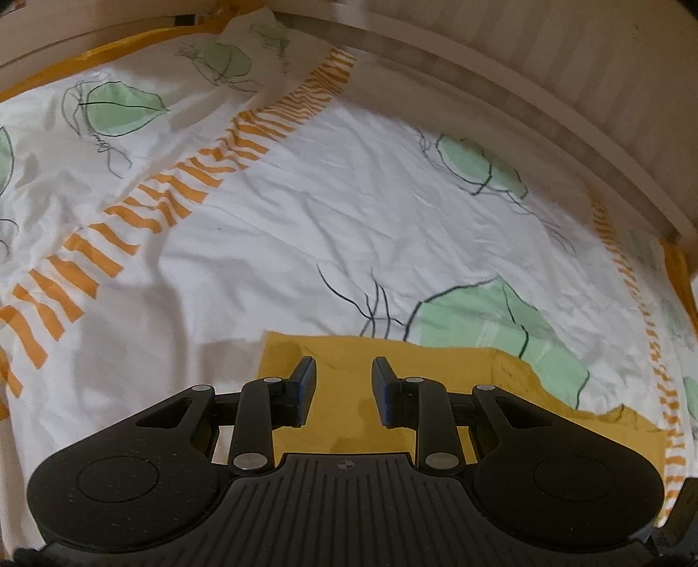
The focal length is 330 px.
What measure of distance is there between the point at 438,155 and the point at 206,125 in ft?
1.407

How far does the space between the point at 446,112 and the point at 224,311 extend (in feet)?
2.442

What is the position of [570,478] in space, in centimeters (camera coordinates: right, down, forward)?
(4.6, 3.8, 4.7)

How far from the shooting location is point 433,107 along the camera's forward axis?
0.700 metres

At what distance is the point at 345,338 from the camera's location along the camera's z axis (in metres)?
0.257

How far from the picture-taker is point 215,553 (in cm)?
3.5

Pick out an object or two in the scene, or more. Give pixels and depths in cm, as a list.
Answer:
- mustard-yellow garment [443,362]: 27.3 cm
- white bedsheet [306,218]: 33.7 cm

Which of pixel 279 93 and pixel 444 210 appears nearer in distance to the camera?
pixel 444 210

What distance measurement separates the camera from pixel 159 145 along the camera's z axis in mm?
358

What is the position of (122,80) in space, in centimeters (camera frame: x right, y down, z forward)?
(-33.9, -32.2, 33.0)

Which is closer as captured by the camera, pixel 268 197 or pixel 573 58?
pixel 268 197

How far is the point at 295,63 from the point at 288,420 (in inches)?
31.89

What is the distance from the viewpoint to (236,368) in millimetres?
214

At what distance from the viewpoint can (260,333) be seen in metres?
0.239

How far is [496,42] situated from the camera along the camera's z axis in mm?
646

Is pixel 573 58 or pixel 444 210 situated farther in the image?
pixel 573 58

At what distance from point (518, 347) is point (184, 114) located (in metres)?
0.542

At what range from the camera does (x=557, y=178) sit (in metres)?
0.688
